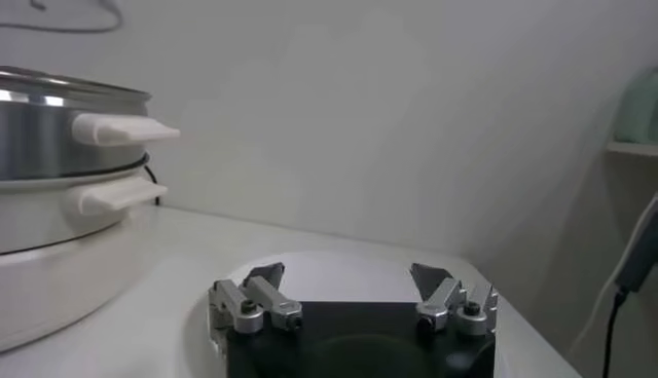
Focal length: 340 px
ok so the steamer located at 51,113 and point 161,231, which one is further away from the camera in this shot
Point 161,231 is further away.
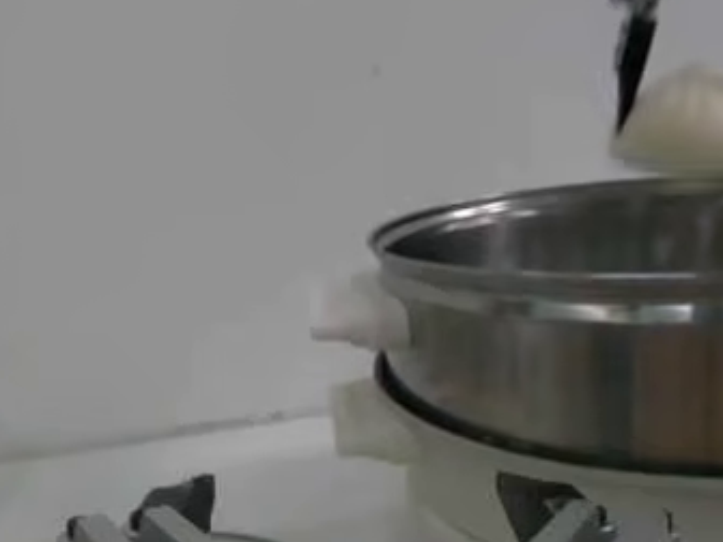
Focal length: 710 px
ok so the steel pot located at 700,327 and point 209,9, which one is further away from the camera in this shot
Point 209,9 is further away.
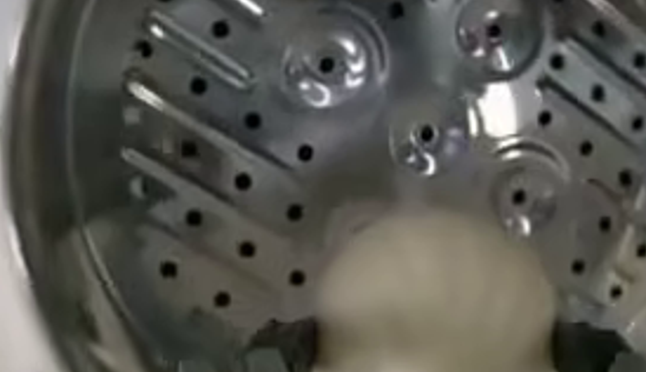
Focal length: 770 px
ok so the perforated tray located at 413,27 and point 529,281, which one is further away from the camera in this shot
The perforated tray located at 413,27 is further away.
